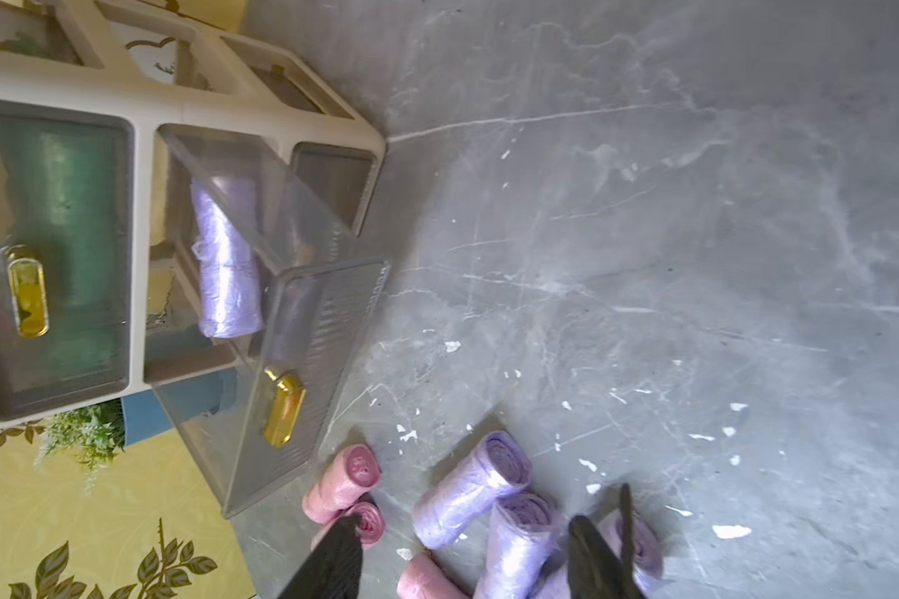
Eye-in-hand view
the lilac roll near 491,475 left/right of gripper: right
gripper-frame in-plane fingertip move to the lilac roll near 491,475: 2.3 cm to the right; 12.4 cm down
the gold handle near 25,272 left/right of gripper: left
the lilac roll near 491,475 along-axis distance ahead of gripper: 12.9 cm
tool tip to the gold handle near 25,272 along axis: 13.0 cm
